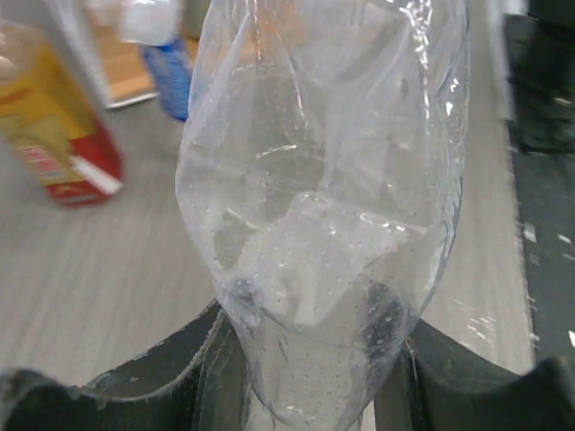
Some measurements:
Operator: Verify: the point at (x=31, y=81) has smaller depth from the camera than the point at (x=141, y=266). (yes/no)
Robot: yes
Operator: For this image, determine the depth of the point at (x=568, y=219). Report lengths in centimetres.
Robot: 37.7 cm
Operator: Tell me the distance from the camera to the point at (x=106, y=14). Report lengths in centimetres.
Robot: 54.0 cm
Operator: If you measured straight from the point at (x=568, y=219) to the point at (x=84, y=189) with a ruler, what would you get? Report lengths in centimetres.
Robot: 41.4 cm
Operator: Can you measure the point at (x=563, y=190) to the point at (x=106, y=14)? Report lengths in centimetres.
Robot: 51.3 cm
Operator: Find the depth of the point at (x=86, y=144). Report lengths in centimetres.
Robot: 37.9 cm
